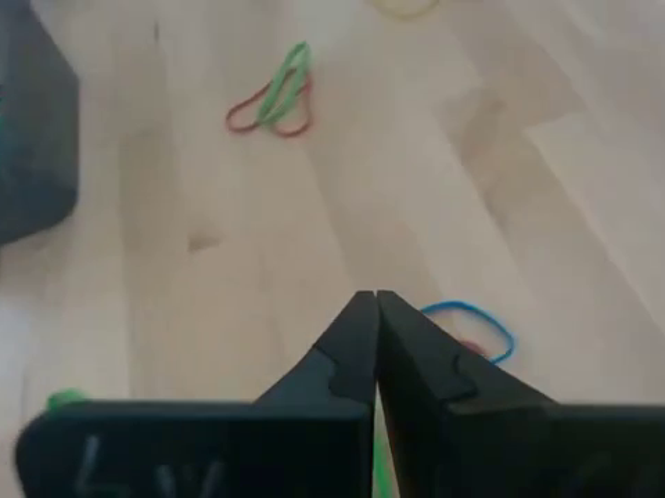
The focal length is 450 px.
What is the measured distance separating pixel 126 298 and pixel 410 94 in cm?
24.0

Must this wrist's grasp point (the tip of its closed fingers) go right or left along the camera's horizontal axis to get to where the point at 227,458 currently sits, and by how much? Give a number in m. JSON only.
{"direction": "left", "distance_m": 0.017}

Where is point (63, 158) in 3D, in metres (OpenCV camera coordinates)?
(-0.199, -0.067, 0.328)

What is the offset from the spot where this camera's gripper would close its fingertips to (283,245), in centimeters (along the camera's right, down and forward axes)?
(-4.0, -2.0, 17.4)

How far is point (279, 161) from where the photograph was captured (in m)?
0.317

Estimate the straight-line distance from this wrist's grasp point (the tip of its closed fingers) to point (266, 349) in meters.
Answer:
0.156

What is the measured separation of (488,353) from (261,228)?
15.5 centimetres

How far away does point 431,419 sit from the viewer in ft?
0.223

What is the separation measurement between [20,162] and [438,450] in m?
0.314

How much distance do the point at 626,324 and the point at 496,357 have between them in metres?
0.067

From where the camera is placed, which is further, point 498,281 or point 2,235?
point 2,235

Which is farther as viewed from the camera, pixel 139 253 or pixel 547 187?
pixel 139 253

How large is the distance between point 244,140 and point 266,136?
0.056 ft

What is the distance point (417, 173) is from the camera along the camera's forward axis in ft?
0.960

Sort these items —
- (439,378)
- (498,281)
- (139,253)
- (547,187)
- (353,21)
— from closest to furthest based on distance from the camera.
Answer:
(439,378), (498,281), (547,187), (139,253), (353,21)

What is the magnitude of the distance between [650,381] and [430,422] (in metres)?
0.203

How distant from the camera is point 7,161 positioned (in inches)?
10.71

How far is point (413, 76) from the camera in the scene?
0.334m

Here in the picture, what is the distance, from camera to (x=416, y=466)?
7.6cm

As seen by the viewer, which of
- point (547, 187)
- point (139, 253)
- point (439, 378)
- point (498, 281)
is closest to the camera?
point (439, 378)

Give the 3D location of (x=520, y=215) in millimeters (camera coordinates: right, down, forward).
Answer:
(111, -20, 266)

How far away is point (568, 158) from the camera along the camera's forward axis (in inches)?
11.00

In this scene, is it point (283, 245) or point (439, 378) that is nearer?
point (439, 378)

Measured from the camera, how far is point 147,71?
0.391 metres

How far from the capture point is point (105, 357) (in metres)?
0.267

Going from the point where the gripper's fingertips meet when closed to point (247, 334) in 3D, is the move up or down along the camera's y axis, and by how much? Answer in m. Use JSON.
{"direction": "down", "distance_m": 0.031}

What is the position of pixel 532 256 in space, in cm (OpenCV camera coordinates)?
(11.2, 0.4, 25.3)
